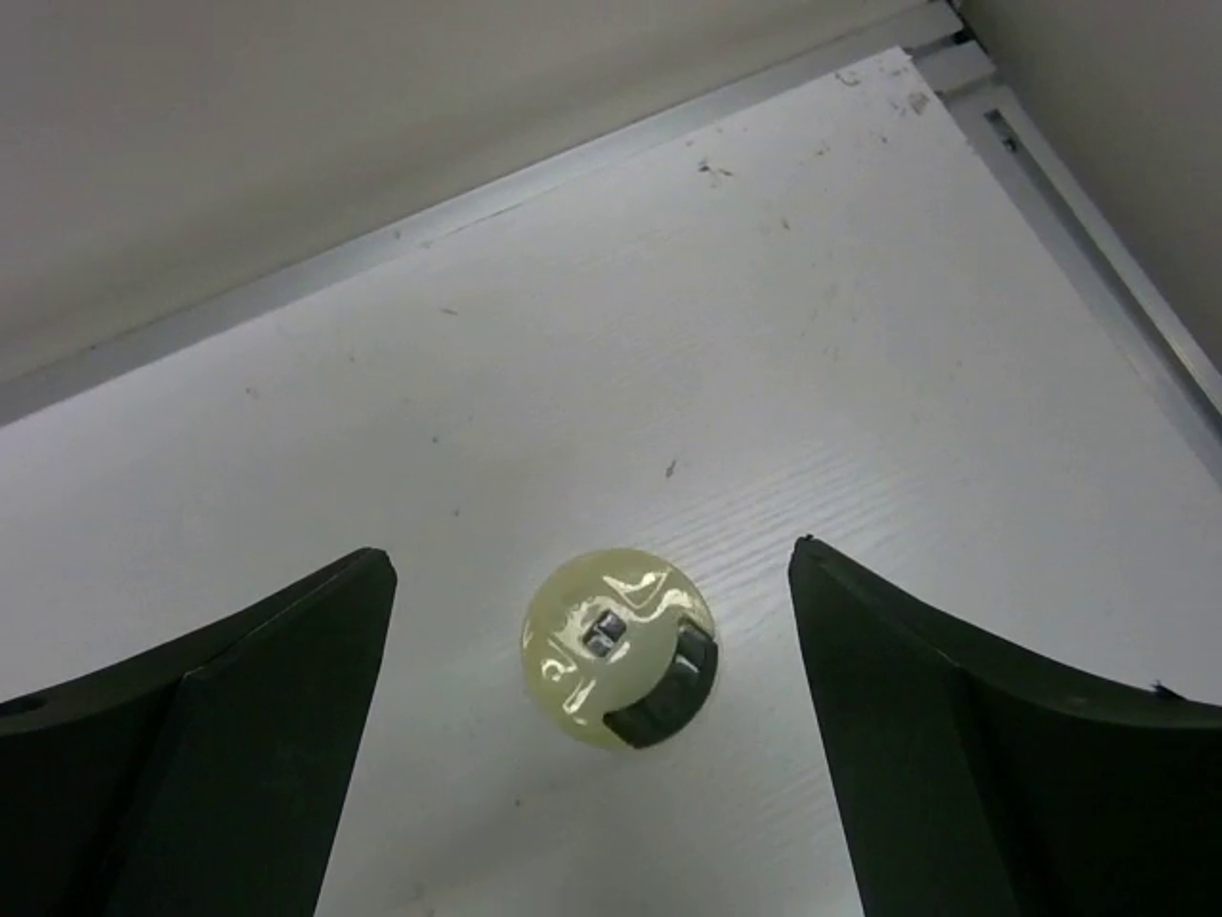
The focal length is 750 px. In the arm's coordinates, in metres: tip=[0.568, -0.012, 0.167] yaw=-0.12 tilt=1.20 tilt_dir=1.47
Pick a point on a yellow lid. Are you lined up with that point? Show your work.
Yellow lid: at (615, 646)
Where the gripper would land, going straight down: (603, 589)
Offset right in the picture: about 0.003 m
Offset up in the picture: about -0.014 m
Picture right, in the arm's axes = (cos(yaw), sin(yaw)) = (cos(-0.12), sin(-0.12)) = (0.993, -0.120)
Picture up, in the arm's axes = (-sin(yaw), cos(yaw)) = (0.120, 0.993)
Move = offset right * picture right + offset up * picture up = 0.003 * (0.993, -0.120) + (-0.014) * (0.120, 0.993) = (0.001, -0.014) m
Goal = tip + move = (0.568, -0.012) + (0.001, -0.014) = (0.569, -0.026) m
Length of the move = sqrt(0.001^2 + (-0.014)^2) = 0.014 m
Lined up (within 0.02 m)? 0.014 < 0.02, so yes
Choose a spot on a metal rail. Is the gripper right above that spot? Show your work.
Metal rail: at (1070, 211)
Where the gripper would land, going straight down: (603, 589)
Offset right in the picture: about 0.198 m
Offset up in the picture: about 0.177 m
Picture right, in the arm's axes = (cos(yaw), sin(yaw)) = (cos(-0.12), sin(-0.12)) = (0.993, -0.120)
Picture up, in the arm's axes = (-sin(yaw), cos(yaw)) = (0.120, 0.993)
Move = offset right * picture right + offset up * picture up = 0.198 * (0.993, -0.120) + 0.177 * (0.120, 0.993) = (0.218, 0.152) m
Goal = tip + move = (0.568, -0.012) + (0.218, 0.152) = (0.786, 0.140) m
Length of the move = sqrt(0.218^2 + 0.152^2) = 0.266 m
Lined up (within 0.02 m)? 0.266 >= 0.02, so no
